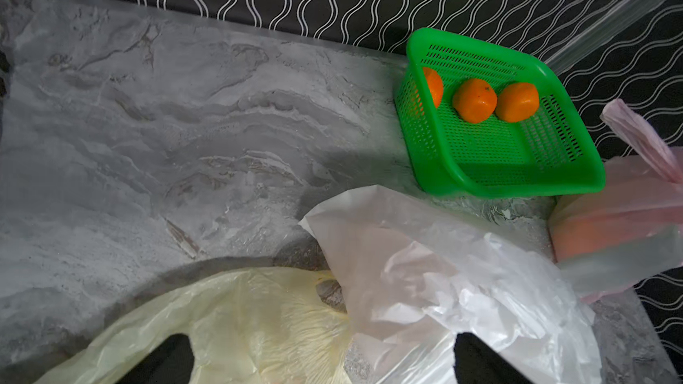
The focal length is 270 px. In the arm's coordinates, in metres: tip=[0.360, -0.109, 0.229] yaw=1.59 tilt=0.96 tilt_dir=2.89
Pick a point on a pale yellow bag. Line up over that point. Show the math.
Pale yellow bag: at (237, 345)
Going straight down, the gripper lands at: (254, 340)
Offset right in the picture ≈ -0.016 m
Offset up in the picture ≈ -0.004 m
Picture right, in the arm's axes = (cos(yaw), sin(yaw)) = (cos(1.59), sin(1.59)) = (-0.019, 1.000)
Picture up, in the arm's axes = (-sin(yaw), cos(yaw)) = (-1.000, -0.019)
Move = offset right · picture right + offset up · picture up = -0.016 · (-0.019, 1.000) + (-0.004) · (-1.000, -0.019) = (0.004, -0.016) m
New position = tip + move = (0.360, -0.109) + (0.004, -0.016) = (0.364, -0.125) m
Length of the move = √(0.004² + (-0.016)²) = 0.016 m
Lined up before moving (within 0.02 m)? 0.016 < 0.02, so yes
